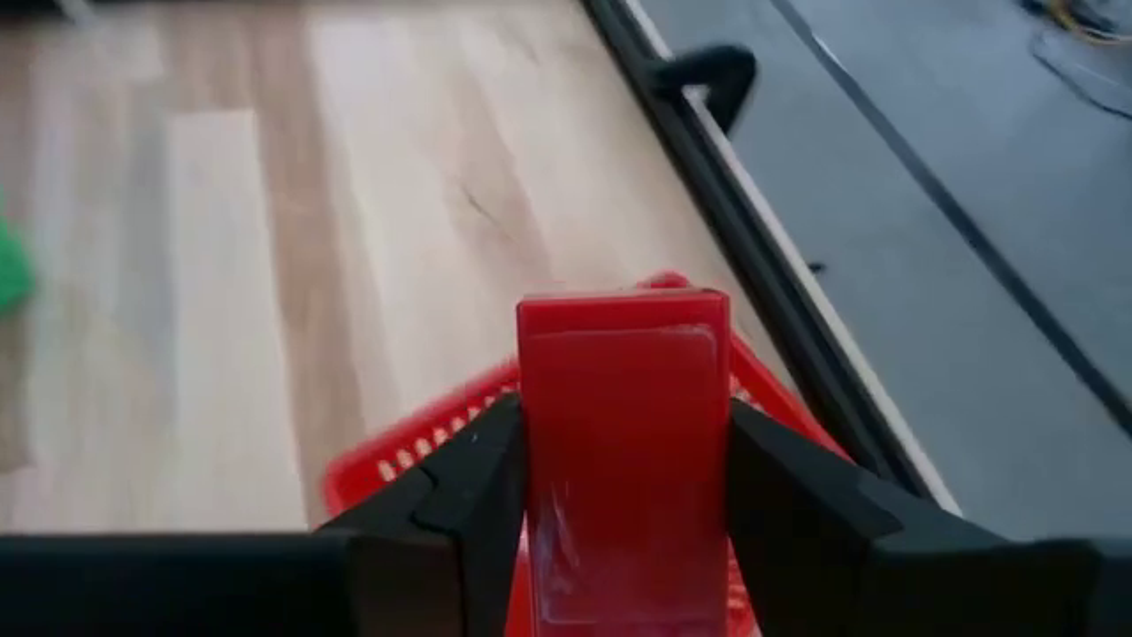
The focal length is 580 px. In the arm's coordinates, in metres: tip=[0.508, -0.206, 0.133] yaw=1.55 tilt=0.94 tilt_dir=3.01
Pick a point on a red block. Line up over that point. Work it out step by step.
Red block: at (623, 445)
Where the gripper would land: (621, 417)
Gap right in the picture ≈ -0.003 m
Gap up in the picture ≈ -0.009 m
Picture right, in the arm's axes = (cos(yaw), sin(yaw)) = (cos(1.55), sin(1.55)) = (0.021, 1.000)
Picture up, in the arm's axes = (-sin(yaw), cos(yaw)) = (-1.000, 0.021)
Move = gap right × picture right + gap up × picture up = -0.003 × (0.021, 1.000) + (-0.009) × (-1.000, 0.021) = (0.009, -0.003) m
Goal = tip + move = (0.508, -0.206) + (0.009, -0.003) = (0.517, -0.209) m
Length of the move = √(0.009² + (-0.003)²) = 0.009 m
Lined up already (within 0.02 m)? 0.009 < 0.02, so yes
